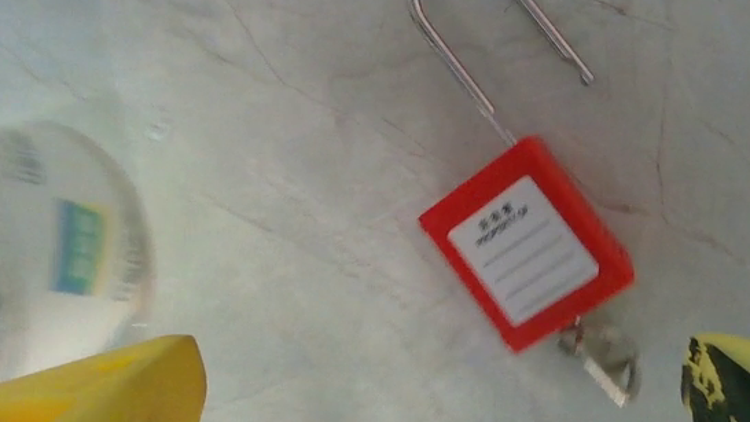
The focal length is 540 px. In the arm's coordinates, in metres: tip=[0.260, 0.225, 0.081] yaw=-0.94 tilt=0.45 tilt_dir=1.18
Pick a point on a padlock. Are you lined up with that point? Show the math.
Padlock: at (524, 239)
Going straight down, the gripper lands at: (489, 277)
Gap right in the picture ≈ 0.009 m
Gap up in the picture ≈ 0.011 m
Picture right, in the arm's axes = (cos(yaw), sin(yaw)) = (cos(-0.94), sin(-0.94)) = (0.590, -0.808)
Picture up, in the arm's axes = (-sin(yaw), cos(yaw)) = (0.808, 0.590)
Move = gap right × picture right + gap up × picture up = 0.009 × (0.590, -0.808) + 0.011 × (0.808, 0.590) = (0.014, -0.001) m
Target = tip + move = (0.260, 0.225) + (0.014, -0.001) = (0.274, 0.224) m
Length of the move = √(0.014² + (-0.001)²) = 0.014 m
Lined up (within 0.02 m)? 0.014 < 0.02, so yes
